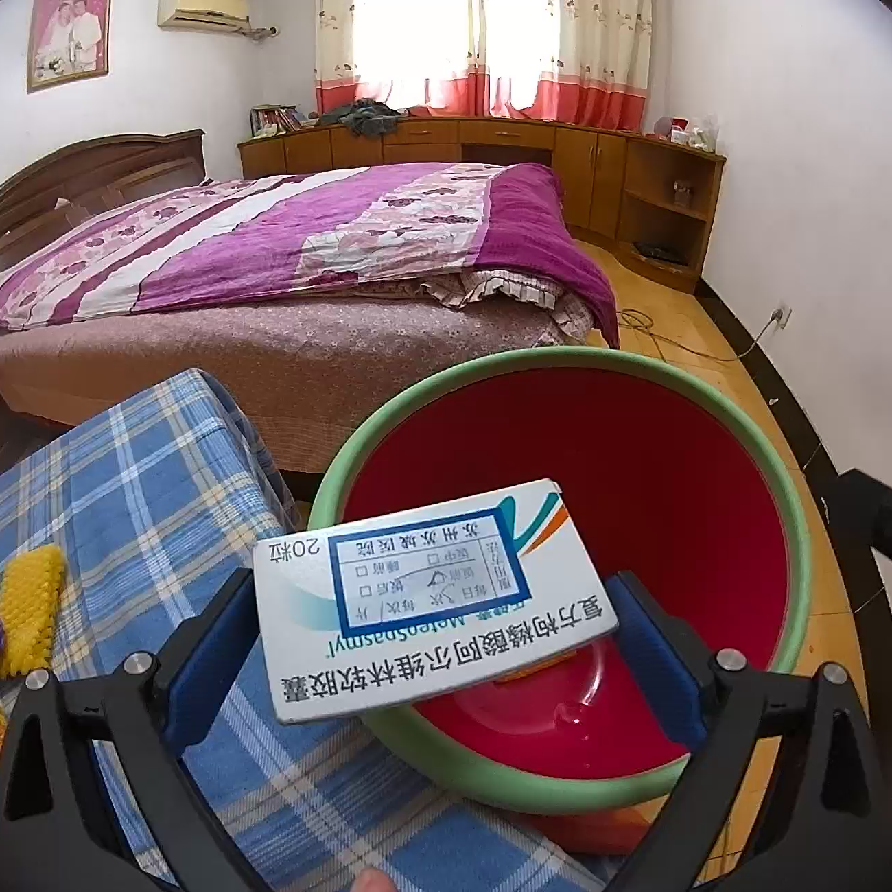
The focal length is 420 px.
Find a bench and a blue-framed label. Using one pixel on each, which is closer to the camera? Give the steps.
Bench: pixel (135, 481), depth ≈ 22.3 cm
Blue-framed label: pixel (437, 608), depth ≈ 9.8 cm
Comparison: 9.8 < 22.3
Answer: blue-framed label
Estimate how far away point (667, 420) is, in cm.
23.8
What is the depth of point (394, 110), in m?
2.307
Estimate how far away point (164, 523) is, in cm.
20.0
